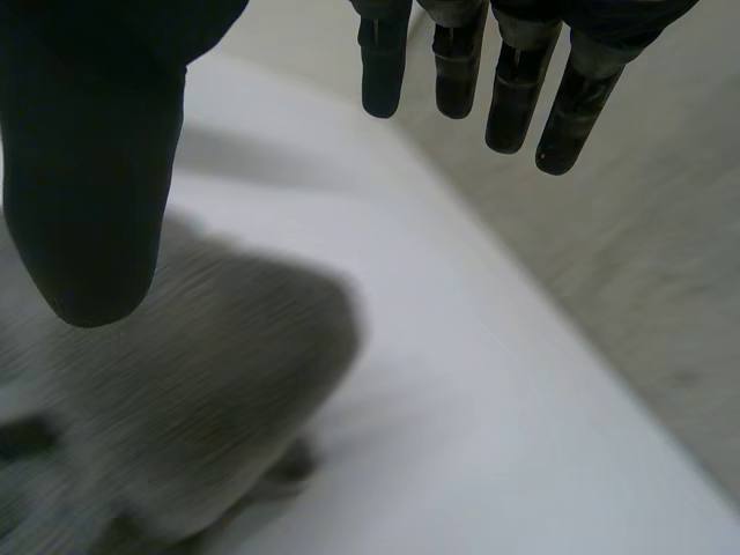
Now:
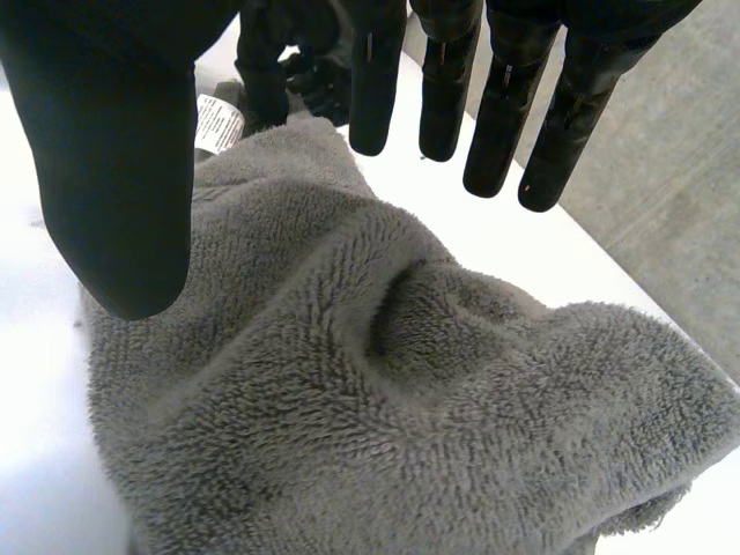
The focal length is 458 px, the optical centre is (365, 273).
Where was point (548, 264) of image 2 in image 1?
[497, 304]
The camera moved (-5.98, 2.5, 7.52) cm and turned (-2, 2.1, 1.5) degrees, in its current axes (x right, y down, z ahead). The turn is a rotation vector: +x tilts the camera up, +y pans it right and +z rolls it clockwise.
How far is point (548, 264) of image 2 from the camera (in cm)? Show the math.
In image 1: (497, 304)
Lens distortion: small
Corrected for the turn = (497, 304) rotated by (2, -2.1, -1.5) degrees = (479, 285)
Parallax in x = 479 - 548 = -69 px
Pixels from centre = 479 - 365 = 114 px
Depth = (focal length * move right - pixels from centre * move ahead) / parallax = (458 * (-5.98) - 114 * 7.52) / (-69) = (-2738.84 - 857.28) / (-69) = -3596.12 / (-69) = 52.1 cm
